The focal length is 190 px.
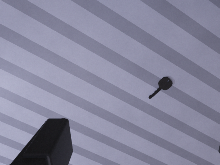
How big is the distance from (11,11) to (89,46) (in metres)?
0.13

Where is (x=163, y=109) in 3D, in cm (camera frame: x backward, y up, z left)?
(-36.7, -5.5, -10.8)

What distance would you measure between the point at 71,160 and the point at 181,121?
0.26m

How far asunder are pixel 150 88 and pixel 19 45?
24.5cm

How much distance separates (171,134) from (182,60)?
16.6cm

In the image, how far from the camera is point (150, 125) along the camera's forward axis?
384 mm

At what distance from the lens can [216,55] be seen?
317 mm

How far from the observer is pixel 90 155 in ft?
1.39

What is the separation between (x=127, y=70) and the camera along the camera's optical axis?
337 mm

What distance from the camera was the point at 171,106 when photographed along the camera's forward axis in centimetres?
36.4

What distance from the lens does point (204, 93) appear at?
13.70 inches

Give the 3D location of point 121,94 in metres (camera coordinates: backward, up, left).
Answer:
(-0.358, -0.024, -0.023)

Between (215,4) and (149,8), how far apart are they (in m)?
0.11

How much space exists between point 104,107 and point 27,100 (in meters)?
0.15

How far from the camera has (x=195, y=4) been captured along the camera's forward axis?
0.939ft

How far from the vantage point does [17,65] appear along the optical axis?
1.130 feet

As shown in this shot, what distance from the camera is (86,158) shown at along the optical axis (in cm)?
42.9

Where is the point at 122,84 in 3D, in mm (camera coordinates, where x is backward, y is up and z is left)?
(-349, -4, -24)
